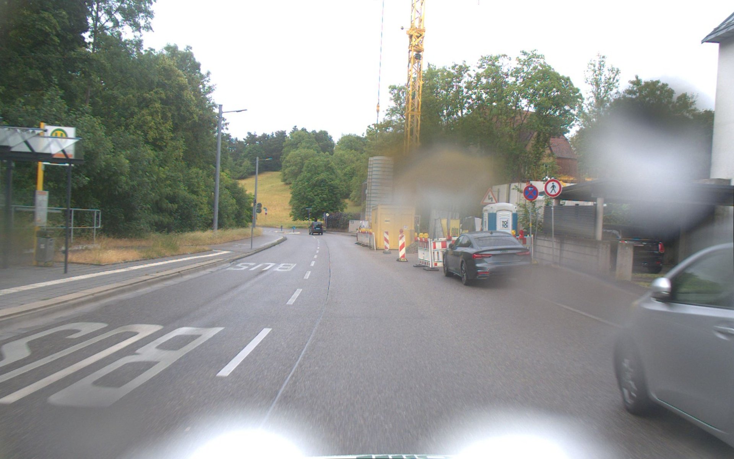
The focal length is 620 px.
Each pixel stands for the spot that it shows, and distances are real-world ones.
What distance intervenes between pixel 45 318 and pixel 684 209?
22.1m

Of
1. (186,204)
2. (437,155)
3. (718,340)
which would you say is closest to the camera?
(718,340)

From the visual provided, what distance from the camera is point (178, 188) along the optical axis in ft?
122

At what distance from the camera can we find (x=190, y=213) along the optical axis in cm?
3888

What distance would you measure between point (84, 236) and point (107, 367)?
22.1m

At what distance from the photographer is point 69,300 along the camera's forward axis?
10.1 metres

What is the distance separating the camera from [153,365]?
653 centimetres

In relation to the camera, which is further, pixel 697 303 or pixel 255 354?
pixel 255 354

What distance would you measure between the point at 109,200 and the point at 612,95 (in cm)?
5114

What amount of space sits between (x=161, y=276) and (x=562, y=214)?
1390 cm

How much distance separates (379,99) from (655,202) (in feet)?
96.9

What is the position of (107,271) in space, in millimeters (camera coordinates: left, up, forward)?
(6540, -1058, 15226)

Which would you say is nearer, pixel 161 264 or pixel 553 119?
pixel 161 264

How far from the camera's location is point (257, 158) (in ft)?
246

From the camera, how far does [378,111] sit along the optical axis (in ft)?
163

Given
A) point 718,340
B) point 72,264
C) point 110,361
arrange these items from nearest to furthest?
point 718,340
point 110,361
point 72,264

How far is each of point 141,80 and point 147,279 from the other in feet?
55.9

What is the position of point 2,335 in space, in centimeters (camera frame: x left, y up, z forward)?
(476, -134, 792)

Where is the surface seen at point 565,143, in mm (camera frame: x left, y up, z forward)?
(-21591, 8780, 69062)

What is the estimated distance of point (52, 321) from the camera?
30.4 feet

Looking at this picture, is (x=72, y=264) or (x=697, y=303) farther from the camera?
(x=72, y=264)

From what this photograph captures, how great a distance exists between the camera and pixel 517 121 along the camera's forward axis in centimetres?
5720

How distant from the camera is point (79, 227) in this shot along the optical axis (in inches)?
1016
